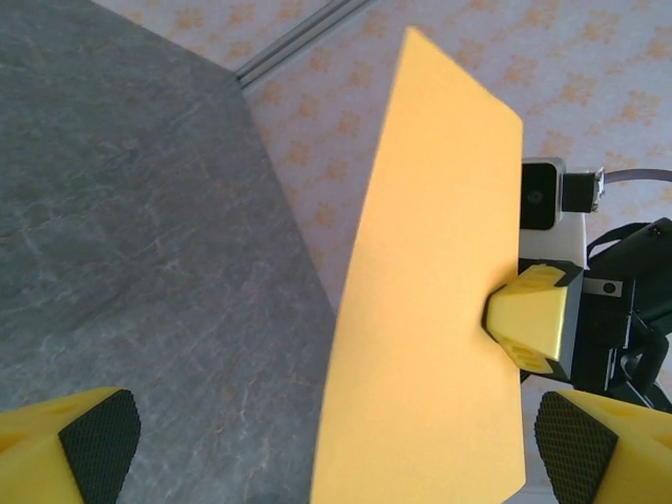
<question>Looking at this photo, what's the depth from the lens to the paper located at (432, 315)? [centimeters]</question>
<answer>Somewhere near 14.8 cm.</answer>
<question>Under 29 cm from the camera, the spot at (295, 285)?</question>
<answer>no</answer>
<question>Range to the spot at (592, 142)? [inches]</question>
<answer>About 25.8 in.</answer>
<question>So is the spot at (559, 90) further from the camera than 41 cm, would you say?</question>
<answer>yes</answer>
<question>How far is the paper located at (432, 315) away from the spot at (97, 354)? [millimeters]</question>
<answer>~327 mm</answer>
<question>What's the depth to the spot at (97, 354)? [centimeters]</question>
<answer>The spot at (97, 354) sits about 35.9 cm away.</answer>
